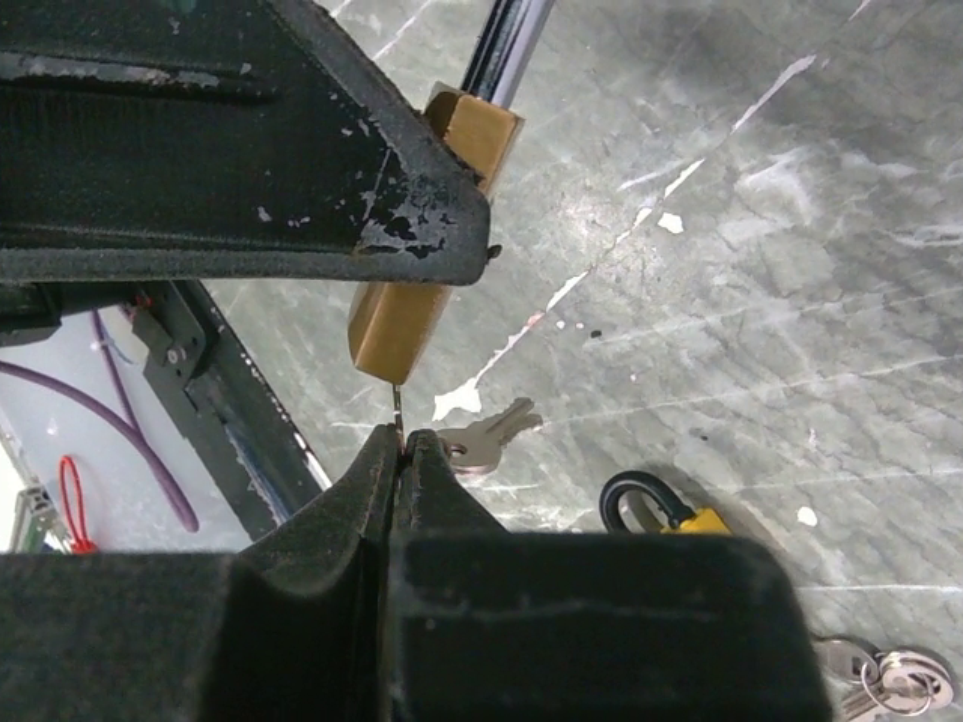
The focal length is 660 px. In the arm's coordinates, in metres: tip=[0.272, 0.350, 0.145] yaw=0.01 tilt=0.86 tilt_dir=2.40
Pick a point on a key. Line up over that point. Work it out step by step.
Key: at (912, 691)
Going straight down, the gripper lands at: (650, 322)
Gap right in the picture ≈ 0.103 m
Gap up in the picture ≈ -0.112 m
Picture right, in the arm's axes = (cos(yaw), sin(yaw)) = (cos(0.01), sin(0.01)) = (1.000, 0.010)
Picture up, in the arm's axes = (-sin(yaw), cos(yaw)) = (-0.010, 1.000)
Move = gap right * picture right + gap up * picture up = 0.103 * (1.000, 0.010) + (-0.112) * (-0.010, 1.000) = (0.104, -0.111) m
Goal = tip + move = (0.272, 0.350) + (0.104, -0.111) = (0.376, 0.239) m
Length of the move = sqrt(0.104^2 + (-0.111)^2) = 0.152 m
Lined up before moving (within 0.02 m)? 0.152 >= 0.02, so no
